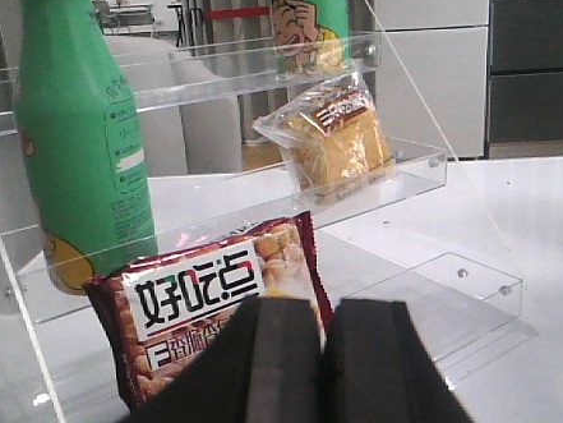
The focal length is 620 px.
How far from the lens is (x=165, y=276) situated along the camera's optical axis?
0.351 metres

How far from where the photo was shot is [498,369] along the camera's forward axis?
439 mm

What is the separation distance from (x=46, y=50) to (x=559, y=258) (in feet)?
1.575

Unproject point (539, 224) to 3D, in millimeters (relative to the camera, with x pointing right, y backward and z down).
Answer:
(282, -671, 14)

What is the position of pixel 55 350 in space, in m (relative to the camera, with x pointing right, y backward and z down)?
(-0.181, -0.525, 0.112)

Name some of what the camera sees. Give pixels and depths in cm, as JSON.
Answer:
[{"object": "green bottle", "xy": [74, 125], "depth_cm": 34.8}, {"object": "red snack bag", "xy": [203, 304], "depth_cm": 36.0}]

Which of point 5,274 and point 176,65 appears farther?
point 176,65

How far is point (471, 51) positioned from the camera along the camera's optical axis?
10.199 ft

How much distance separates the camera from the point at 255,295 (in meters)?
0.375

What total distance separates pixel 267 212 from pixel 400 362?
336 mm

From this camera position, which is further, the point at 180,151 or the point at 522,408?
the point at 180,151

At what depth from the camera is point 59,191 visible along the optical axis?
360 millimetres

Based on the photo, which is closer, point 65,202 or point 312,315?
point 312,315

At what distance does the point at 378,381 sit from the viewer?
8.7 cm

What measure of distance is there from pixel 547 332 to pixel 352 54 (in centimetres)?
27.6

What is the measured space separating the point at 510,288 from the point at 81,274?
360 mm

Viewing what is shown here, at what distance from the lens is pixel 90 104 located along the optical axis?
1.142ft

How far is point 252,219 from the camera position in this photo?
0.416 m
